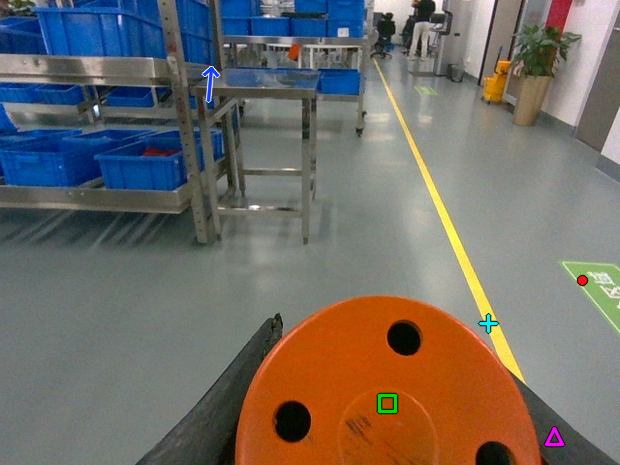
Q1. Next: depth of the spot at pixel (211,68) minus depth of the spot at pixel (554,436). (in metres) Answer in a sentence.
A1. The extra depth of the spot at pixel (211,68) over the spot at pixel (554,436) is 2.08 m.

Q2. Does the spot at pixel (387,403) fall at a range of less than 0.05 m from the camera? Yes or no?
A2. No

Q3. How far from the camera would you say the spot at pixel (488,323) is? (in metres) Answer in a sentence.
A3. The spot at pixel (488,323) sits 1.57 m from the camera.

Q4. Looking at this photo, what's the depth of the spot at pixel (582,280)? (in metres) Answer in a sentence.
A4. The distance between the camera and the spot at pixel (582,280) comes out to 1.84 m.

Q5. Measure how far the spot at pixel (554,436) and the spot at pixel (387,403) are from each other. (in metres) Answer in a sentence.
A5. The Euclidean distance from the spot at pixel (554,436) to the spot at pixel (387,403) measures 0.03 m.

